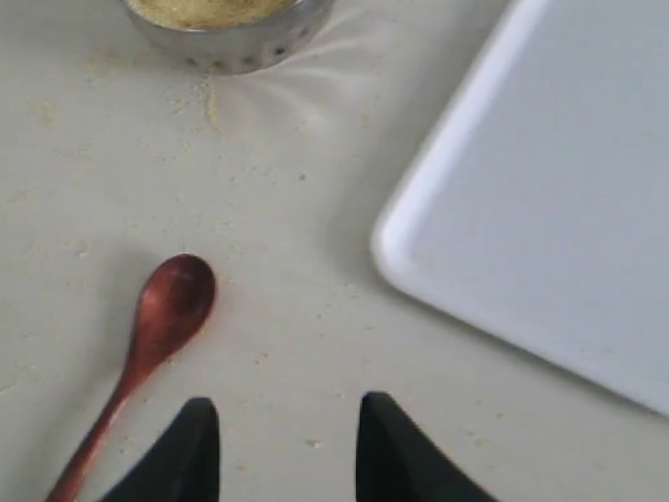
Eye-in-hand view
Input: Which is nearer to the fingertips of the gripper, the wooden spoon or the steel bowl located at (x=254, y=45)?
Output: the wooden spoon
